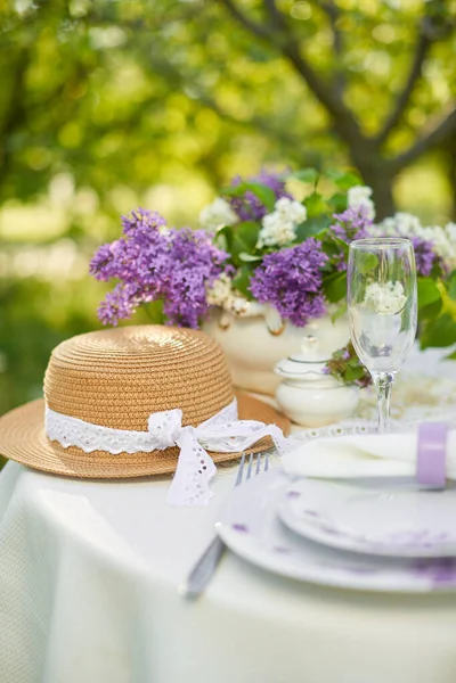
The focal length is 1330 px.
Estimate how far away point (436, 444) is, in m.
1.114
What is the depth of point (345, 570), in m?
1.012
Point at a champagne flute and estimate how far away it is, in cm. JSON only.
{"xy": [383, 311], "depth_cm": 119.9}
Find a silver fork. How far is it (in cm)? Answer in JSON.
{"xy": [217, 542], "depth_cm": 109.5}
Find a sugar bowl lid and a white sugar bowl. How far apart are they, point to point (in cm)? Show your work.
Sugar bowl lid: pixel (299, 368), depth ≈ 141.8 cm
White sugar bowl: pixel (312, 393), depth ≈ 141.4 cm
Gap in the image plane ≈ 3.0 cm
Depth gap = 141.8 - 141.4 = 0.4 cm
Distance = sqrt(gap in the image plane^2 + depth gap^2) = sqrt(3.0^2 + 0.4^2) = 3.0 cm
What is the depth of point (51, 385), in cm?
134.6
